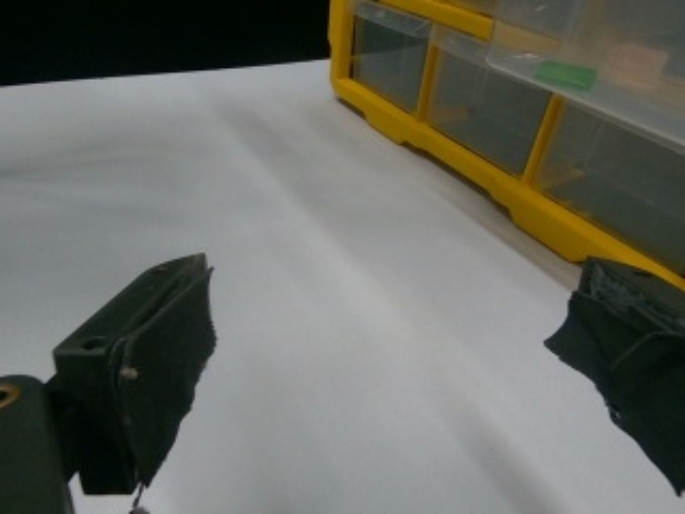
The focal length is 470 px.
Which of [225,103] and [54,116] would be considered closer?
[54,116]

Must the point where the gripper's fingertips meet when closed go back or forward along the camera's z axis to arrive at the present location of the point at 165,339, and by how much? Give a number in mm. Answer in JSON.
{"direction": "back", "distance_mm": 35}

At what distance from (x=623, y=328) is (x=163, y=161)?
35.5 cm

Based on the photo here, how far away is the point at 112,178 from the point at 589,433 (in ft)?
1.123

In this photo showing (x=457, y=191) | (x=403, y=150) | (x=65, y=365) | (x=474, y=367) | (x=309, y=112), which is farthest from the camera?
(x=309, y=112)

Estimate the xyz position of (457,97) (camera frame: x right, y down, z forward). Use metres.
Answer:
(0.091, -0.126, 0.367)

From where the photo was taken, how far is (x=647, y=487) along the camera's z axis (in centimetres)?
19.0

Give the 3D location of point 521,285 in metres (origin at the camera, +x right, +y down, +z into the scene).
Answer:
(0.109, 0.018, 0.283)

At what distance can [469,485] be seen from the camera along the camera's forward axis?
0.608 feet

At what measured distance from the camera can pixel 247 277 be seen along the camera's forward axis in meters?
0.271

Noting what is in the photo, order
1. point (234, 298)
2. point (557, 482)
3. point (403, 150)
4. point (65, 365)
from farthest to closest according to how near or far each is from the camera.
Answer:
point (403, 150) > point (234, 298) > point (557, 482) > point (65, 365)

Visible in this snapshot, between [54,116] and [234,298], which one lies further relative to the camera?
[54,116]

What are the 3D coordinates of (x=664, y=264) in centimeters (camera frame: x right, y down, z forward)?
(18.6, 0.4, 26.6)

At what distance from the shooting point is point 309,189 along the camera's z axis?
35.3cm

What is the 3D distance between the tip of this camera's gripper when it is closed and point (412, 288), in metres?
0.166

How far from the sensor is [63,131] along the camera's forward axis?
39.6cm

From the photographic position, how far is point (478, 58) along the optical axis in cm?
32.4

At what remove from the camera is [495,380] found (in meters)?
0.226

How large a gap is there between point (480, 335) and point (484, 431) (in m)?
0.058

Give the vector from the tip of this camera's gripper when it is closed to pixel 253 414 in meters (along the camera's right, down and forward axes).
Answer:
(-0.048, 0.060, 0.090)

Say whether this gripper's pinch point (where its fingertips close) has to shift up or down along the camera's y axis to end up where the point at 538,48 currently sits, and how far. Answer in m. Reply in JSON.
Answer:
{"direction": "up", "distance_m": 0.103}

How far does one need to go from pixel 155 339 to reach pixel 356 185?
11.83 inches

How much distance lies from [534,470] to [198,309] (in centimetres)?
16.9

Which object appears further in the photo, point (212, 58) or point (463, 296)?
point (212, 58)

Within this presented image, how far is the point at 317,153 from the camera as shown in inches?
15.72

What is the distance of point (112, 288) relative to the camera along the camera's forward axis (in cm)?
25.7

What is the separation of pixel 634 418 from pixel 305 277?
0.682 feet
